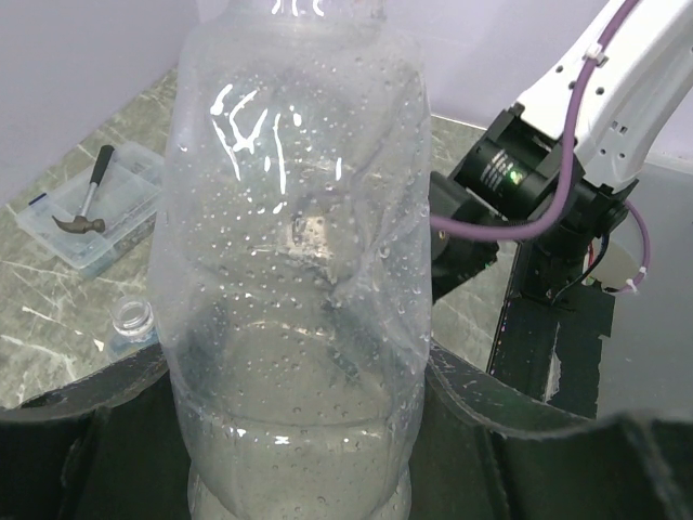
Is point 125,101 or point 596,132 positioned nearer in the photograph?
point 596,132

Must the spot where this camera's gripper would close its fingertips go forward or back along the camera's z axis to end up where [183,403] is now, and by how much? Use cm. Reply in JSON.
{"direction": "back", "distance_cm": 5.7}

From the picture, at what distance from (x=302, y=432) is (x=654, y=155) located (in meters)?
0.897

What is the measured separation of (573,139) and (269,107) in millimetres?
316

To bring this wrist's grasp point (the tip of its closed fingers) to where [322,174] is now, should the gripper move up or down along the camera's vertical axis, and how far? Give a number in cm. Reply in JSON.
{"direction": "up", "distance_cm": 3.4}

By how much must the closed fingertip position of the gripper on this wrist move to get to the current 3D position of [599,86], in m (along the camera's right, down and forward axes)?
(0.191, -0.142, 0.188)

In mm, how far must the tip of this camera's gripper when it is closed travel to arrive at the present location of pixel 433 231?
170

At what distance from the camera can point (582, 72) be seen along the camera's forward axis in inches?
13.31

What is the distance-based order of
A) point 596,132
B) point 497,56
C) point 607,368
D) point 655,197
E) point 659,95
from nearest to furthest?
point 596,132, point 659,95, point 607,368, point 655,197, point 497,56

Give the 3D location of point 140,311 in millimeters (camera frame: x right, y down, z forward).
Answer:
(-252, 63, 557)

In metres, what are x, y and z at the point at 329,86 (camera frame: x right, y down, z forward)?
(-0.003, -0.032, 0.086)

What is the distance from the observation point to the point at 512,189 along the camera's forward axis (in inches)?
13.97

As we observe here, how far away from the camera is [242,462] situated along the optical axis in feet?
0.283

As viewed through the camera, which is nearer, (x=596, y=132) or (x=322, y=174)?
(x=322, y=174)

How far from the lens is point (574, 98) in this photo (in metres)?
0.338

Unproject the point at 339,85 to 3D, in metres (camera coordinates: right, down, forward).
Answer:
(-0.001, -0.032, 0.087)

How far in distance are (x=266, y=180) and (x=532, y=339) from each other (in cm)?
54.4

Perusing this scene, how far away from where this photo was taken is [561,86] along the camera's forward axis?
34.7 cm

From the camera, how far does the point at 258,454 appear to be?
0.086 meters

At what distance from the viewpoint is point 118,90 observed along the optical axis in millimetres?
801

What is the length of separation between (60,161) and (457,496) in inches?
32.56

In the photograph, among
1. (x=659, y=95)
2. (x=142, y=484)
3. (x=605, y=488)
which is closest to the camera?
(x=605, y=488)

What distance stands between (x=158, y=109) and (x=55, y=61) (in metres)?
0.176

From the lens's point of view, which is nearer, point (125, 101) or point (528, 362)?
point (528, 362)

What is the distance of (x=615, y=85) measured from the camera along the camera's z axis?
1.089ft

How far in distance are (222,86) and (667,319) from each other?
0.666 meters

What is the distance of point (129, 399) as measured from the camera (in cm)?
7.6
